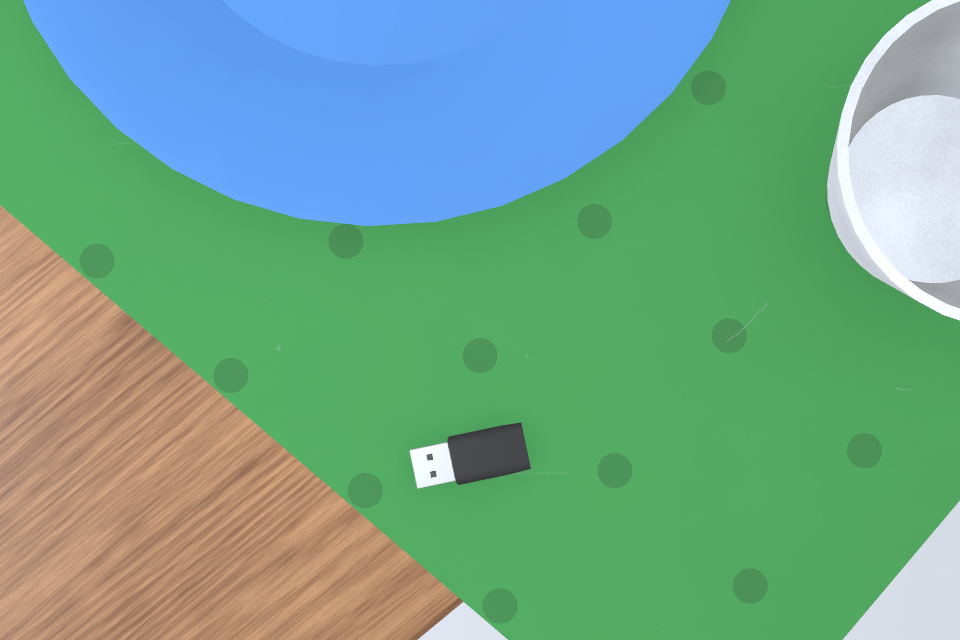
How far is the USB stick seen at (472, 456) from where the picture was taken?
Approximately 608 mm.

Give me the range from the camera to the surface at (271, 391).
Approximately 616 mm.

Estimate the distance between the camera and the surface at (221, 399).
Approximately 616 mm.

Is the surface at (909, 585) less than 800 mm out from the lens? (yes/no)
No.

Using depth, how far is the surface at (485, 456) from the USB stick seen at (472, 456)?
Approximately 4 mm.

